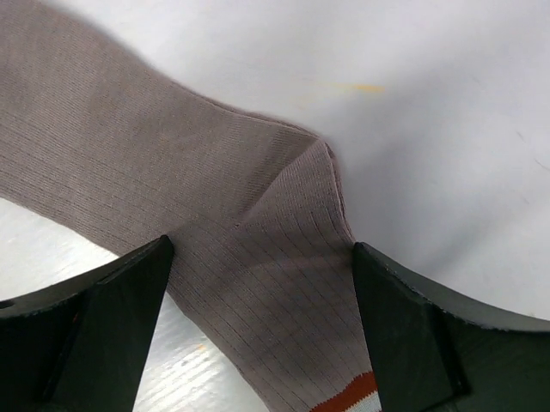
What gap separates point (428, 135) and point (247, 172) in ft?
0.274

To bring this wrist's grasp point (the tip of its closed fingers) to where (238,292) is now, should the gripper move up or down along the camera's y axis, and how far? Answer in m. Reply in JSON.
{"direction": "down", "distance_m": 0.020}

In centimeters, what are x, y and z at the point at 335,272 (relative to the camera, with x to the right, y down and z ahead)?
(2.8, 2.9, 15.0)

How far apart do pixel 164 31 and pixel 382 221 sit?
0.421ft

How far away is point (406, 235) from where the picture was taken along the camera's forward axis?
0.508 ft

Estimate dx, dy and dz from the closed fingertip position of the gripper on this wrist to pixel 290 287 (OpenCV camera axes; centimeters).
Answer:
(1.3, 1.7, 0.0)

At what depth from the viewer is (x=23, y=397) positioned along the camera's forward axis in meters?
0.068

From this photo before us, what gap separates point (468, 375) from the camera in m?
0.060

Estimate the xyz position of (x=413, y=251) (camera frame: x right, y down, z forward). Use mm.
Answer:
(65, 20, 155)

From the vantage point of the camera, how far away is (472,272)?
0.514 feet

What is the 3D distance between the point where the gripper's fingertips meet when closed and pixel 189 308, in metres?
0.042

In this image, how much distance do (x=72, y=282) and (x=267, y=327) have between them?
0.084 m

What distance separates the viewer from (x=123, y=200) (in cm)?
14.7

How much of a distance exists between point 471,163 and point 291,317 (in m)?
0.108

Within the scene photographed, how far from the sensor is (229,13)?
0.477 ft

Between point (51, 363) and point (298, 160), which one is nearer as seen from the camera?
point (51, 363)

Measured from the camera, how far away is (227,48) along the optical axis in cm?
14.7

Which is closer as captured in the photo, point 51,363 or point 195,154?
point 51,363

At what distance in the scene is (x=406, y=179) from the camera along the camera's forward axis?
0.501 ft

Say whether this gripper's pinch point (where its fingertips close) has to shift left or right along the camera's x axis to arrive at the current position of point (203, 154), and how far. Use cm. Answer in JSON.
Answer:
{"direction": "left", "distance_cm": 2.5}

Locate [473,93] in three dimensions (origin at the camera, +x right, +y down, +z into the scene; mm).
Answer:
(90, -52, 151)

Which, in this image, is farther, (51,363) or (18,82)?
(18,82)

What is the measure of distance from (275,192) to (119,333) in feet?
0.258

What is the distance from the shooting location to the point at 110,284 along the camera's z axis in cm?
9.6

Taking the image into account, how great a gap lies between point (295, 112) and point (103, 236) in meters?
0.101
